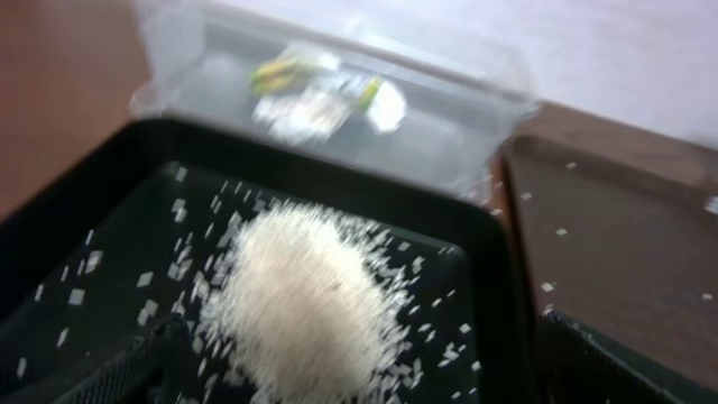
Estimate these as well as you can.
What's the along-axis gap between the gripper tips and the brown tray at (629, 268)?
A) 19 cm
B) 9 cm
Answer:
A)
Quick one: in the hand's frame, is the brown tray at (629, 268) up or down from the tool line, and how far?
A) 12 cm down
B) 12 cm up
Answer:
A)
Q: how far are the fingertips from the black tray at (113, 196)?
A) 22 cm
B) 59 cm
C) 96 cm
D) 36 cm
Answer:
A)
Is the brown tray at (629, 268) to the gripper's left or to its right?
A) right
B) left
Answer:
A)
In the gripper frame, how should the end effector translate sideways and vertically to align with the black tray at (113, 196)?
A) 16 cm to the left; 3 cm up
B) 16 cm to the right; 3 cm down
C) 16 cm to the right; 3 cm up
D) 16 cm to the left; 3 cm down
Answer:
D)
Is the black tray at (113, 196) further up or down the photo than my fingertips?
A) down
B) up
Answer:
B)
